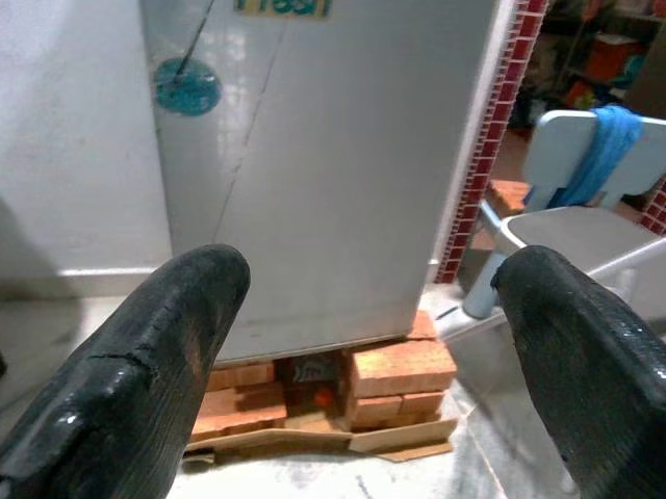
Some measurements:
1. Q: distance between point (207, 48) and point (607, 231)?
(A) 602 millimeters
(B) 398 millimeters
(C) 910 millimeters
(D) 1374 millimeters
C
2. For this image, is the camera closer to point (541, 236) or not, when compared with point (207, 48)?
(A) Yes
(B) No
B
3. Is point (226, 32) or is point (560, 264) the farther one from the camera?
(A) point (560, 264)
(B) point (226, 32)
B
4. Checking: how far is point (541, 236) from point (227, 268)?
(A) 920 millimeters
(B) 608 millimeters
A
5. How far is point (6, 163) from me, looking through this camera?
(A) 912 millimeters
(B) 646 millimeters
A
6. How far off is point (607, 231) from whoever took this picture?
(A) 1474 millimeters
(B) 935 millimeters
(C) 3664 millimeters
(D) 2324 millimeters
B
